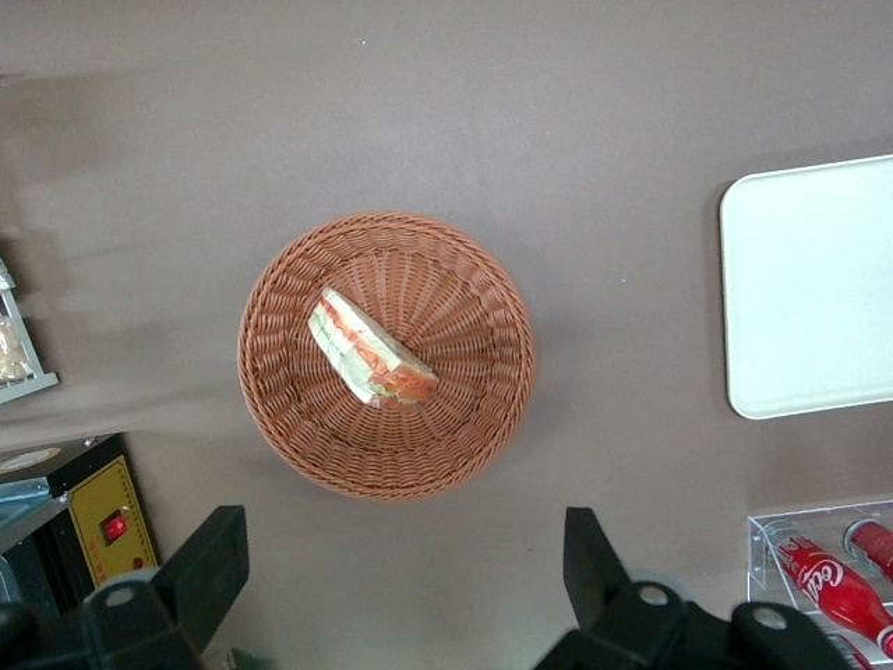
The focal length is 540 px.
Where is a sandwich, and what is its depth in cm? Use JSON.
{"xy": [370, 351], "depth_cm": 47.9}
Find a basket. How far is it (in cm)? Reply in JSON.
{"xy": [482, 420], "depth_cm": 57.7}
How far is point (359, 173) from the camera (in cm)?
55.5
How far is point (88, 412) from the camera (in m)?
0.596
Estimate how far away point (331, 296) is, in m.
0.528
